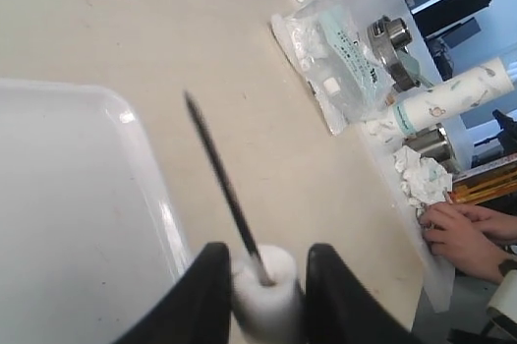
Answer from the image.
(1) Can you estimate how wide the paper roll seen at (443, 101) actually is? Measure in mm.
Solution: Close to 62 millimeters.
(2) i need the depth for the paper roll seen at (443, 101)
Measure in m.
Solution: About 0.861 meters.
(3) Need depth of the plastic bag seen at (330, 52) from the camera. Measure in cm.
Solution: 78.5 centimeters, roughly.
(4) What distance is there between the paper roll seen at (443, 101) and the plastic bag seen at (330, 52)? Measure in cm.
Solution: It's about 23.5 centimeters.
